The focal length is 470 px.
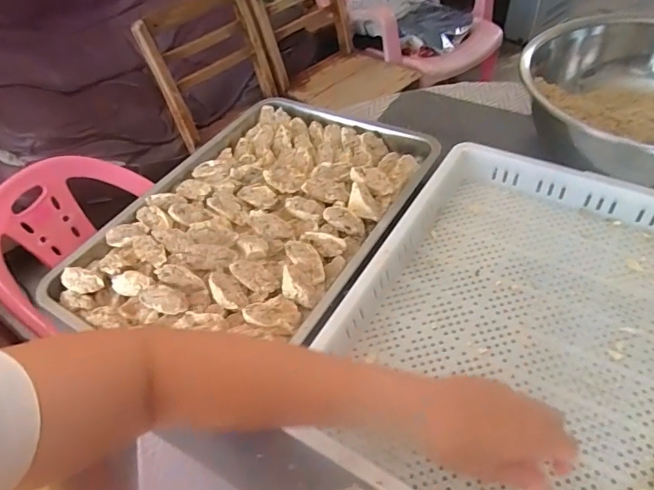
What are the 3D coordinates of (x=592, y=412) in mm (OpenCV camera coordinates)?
(260, 164, 458)

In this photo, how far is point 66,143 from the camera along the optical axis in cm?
127.8

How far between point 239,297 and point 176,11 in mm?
1122

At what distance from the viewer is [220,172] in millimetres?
700

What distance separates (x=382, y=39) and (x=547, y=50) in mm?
1094

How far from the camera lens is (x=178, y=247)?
2.001 feet

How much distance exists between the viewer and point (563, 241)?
0.60m

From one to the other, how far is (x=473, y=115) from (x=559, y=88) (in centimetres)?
14.2

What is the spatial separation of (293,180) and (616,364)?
0.45 m

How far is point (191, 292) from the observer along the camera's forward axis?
572 millimetres

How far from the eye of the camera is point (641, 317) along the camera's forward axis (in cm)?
51.7

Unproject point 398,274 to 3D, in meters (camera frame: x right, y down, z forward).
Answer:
(0.090, 0.037, 0.593)

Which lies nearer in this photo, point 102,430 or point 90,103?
point 102,430

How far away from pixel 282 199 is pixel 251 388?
0.36m

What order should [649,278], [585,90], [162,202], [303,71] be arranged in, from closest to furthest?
[649,278] → [162,202] → [585,90] → [303,71]

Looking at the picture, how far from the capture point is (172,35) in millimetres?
1414

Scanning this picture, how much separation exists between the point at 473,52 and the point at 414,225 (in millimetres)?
1484

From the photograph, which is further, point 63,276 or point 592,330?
point 63,276

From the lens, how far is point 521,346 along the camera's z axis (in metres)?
0.51

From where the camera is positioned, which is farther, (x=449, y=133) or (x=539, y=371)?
(x=449, y=133)

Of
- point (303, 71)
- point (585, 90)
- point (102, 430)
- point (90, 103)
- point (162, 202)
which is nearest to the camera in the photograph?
point (102, 430)

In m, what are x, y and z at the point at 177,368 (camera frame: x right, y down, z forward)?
(-0.105, 0.087, 0.332)

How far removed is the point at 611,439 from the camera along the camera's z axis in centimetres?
44.0
